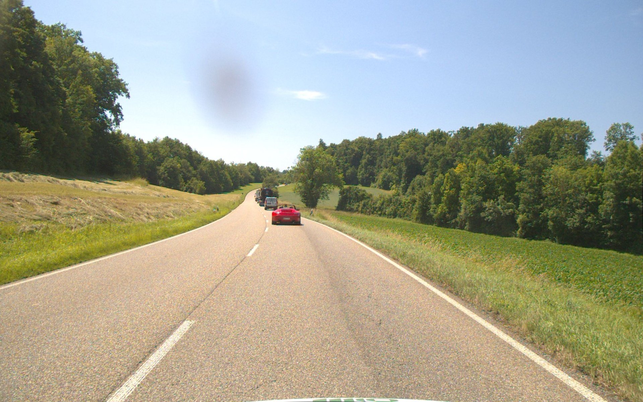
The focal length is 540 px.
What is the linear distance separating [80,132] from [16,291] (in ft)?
225

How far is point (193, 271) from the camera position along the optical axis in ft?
38.1

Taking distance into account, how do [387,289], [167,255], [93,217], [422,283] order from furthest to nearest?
[93,217] → [167,255] → [422,283] → [387,289]

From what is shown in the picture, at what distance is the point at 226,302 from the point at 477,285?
4216 millimetres

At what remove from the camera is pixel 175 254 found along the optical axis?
1546 centimetres

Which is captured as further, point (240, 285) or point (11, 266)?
point (11, 266)

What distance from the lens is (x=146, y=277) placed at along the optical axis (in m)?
10.6

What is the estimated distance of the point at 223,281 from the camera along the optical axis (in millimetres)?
10262

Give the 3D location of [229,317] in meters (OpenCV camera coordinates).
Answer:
(-1.28, 1.51, 7.14)

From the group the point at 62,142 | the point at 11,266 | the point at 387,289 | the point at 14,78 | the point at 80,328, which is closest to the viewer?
the point at 80,328

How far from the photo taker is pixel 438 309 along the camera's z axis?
7792 millimetres

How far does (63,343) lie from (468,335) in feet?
14.7

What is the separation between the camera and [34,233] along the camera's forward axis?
670 inches

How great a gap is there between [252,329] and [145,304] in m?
2.31

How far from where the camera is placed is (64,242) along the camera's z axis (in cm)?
1746

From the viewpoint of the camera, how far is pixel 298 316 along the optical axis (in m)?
7.17

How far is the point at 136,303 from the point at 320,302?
2.73 meters

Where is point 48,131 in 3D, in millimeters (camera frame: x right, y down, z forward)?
(-29754, -6780, 57830)

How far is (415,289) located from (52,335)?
577 centimetres

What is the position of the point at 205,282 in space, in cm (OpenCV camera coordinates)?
(-227, 150, 1006)

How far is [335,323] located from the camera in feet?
22.3

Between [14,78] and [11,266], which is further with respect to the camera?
[14,78]

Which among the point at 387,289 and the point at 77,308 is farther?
the point at 387,289
